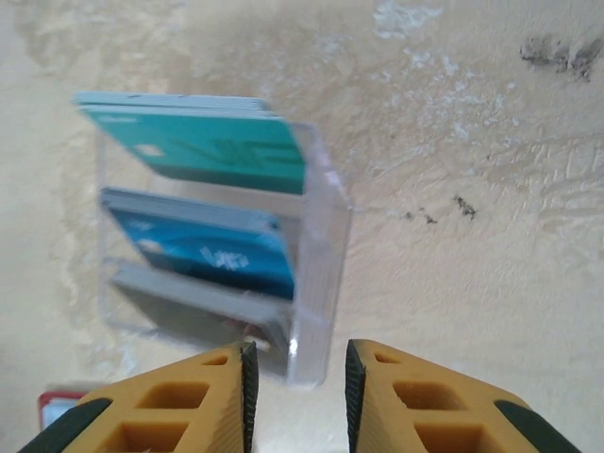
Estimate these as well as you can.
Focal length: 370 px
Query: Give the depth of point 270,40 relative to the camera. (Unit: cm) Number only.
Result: 20.6
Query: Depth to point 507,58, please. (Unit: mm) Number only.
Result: 164
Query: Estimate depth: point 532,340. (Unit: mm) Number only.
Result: 158
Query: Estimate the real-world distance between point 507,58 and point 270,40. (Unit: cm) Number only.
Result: 12.0
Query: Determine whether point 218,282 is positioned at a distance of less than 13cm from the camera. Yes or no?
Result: No.
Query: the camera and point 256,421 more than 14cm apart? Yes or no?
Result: Yes.
